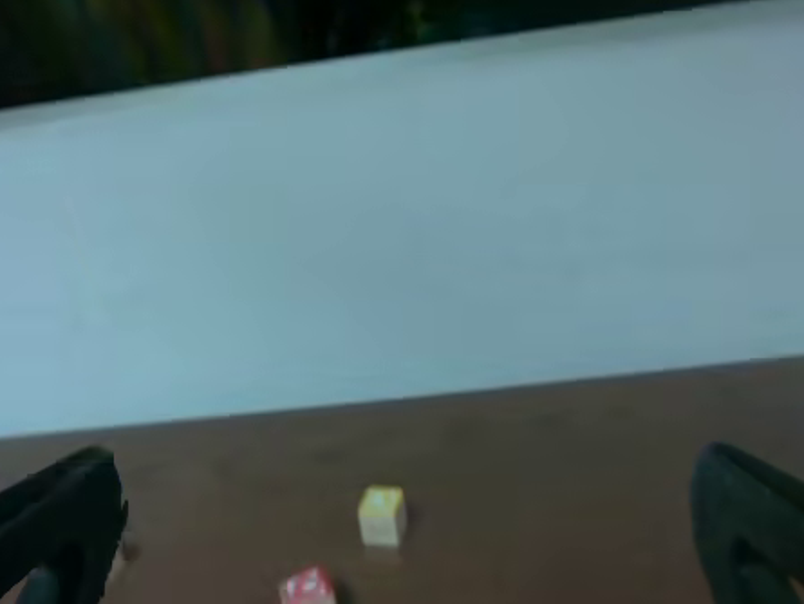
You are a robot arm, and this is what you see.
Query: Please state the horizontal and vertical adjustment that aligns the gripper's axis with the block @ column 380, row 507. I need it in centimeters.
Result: It's 1.5 centimeters left and 27.8 centimeters down in the gripper's frame.
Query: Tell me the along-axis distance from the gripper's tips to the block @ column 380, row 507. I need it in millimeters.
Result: Looks like 265 millimeters.
